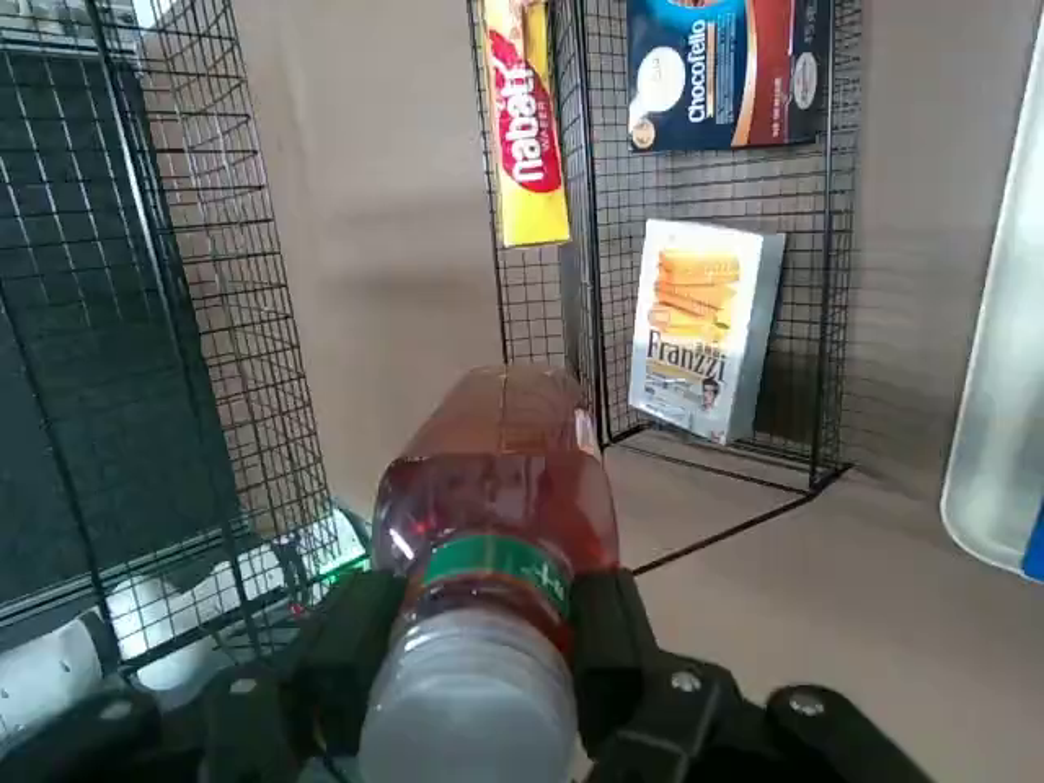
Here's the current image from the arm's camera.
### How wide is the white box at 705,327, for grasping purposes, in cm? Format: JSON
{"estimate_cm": 10.2}

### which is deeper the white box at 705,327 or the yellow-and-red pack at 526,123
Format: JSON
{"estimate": "white box"}

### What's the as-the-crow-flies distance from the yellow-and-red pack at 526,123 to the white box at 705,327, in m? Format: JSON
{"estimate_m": 0.214}

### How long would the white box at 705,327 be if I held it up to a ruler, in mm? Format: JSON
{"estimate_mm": 160}

